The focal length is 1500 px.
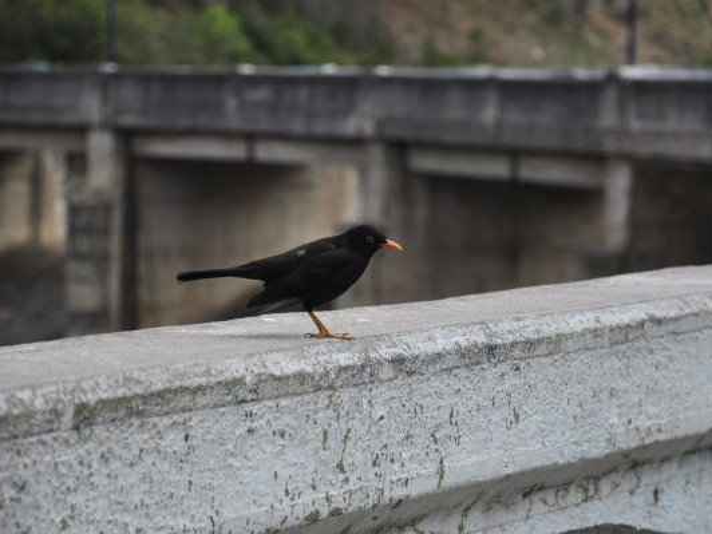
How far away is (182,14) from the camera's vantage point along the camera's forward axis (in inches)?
2192

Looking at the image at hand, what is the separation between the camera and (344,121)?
101 ft

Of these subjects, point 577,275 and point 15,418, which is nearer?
point 15,418

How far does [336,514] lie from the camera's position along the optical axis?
3028 millimetres

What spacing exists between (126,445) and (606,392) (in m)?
1.34

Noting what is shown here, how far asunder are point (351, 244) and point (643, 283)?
964 mm

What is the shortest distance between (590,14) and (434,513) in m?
68.0

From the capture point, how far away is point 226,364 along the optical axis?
2.93 meters

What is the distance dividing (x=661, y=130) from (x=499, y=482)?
67.3ft

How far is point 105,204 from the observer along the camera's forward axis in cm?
3828

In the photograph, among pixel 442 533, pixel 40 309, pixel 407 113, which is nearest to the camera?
pixel 442 533

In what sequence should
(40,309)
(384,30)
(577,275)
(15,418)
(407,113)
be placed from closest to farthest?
(15,418)
(577,275)
(407,113)
(40,309)
(384,30)

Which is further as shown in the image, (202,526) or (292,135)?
(292,135)

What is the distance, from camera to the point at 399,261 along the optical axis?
31.5 m

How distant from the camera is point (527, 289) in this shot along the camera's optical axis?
14.4ft

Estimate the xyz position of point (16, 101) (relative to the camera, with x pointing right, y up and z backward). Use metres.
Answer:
(-8.94, 4.37, -39.61)

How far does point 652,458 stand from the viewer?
147 inches

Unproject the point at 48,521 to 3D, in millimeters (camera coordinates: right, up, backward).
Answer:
(-534, -443, -2616)

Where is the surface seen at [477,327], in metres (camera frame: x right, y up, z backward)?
(0.27, -0.14, -3.37)

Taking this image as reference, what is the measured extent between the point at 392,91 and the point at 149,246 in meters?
11.8

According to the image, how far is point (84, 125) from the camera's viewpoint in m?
37.7

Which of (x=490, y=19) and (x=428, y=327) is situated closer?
(x=428, y=327)

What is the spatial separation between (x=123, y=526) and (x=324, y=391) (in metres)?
0.53
